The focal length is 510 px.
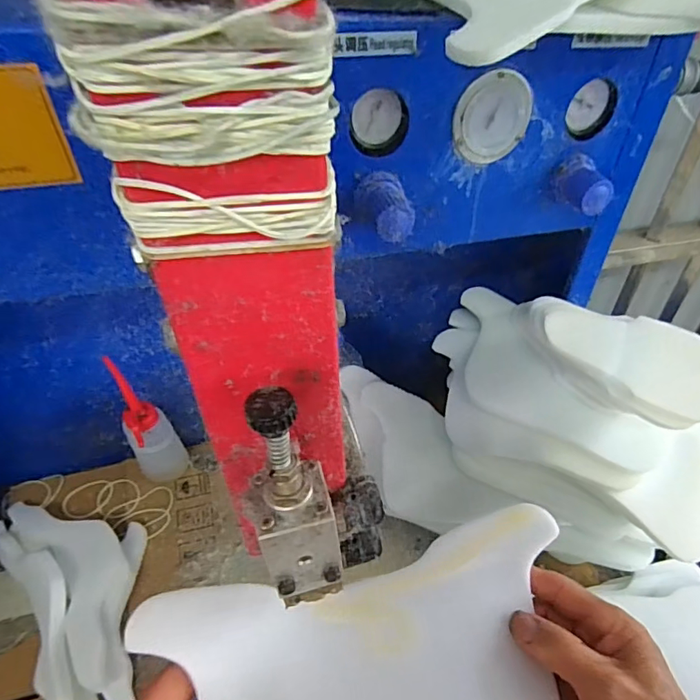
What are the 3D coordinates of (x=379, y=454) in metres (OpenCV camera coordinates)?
(0.034, 0.114, 0.537)

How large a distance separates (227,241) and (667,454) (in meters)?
0.435

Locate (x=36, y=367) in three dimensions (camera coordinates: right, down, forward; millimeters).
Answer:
(-302, 22, 530)

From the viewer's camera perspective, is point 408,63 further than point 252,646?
Yes

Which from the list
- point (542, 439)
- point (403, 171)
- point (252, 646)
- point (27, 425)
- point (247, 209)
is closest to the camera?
point (247, 209)

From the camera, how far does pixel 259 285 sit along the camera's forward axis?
18.2cm

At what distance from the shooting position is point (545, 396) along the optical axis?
45.4 cm

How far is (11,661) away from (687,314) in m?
1.019

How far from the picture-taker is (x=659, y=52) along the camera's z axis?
0.376 m

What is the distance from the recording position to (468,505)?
535mm

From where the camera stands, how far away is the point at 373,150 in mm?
376

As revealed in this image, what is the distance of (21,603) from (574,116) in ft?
2.197

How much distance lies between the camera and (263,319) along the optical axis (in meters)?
0.190

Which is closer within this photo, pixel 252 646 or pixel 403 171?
pixel 252 646

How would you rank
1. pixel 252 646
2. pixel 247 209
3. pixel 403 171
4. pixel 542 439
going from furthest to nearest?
pixel 542 439 → pixel 403 171 → pixel 252 646 → pixel 247 209

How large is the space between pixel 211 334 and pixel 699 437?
0.477m

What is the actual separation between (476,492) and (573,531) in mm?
109

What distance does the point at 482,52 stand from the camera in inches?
11.24

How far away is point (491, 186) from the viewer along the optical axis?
16.03 inches

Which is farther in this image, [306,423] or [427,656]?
[427,656]

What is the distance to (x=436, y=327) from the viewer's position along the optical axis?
2.042 ft

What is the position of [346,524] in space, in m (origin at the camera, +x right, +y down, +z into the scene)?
(-0.001, 0.089, 0.249)

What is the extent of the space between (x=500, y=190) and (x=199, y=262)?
305 mm
